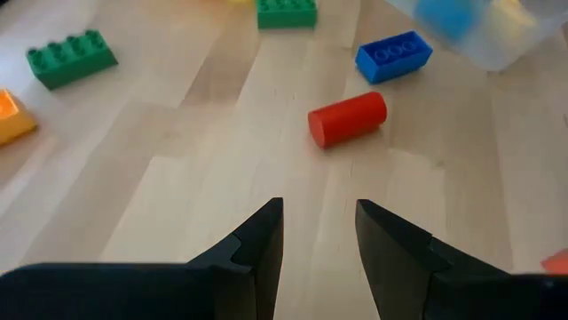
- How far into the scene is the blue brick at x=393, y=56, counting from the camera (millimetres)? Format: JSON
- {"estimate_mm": 269}
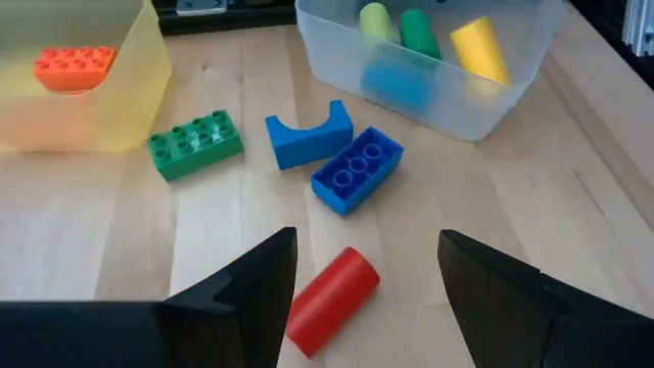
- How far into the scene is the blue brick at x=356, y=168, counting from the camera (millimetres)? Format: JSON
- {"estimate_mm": 237}
